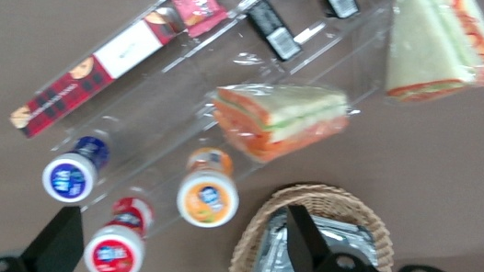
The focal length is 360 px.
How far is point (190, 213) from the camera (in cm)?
34.0
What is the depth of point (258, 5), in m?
0.385
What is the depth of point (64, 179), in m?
0.402
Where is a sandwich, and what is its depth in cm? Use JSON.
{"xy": [266, 119], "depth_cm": 29.3}
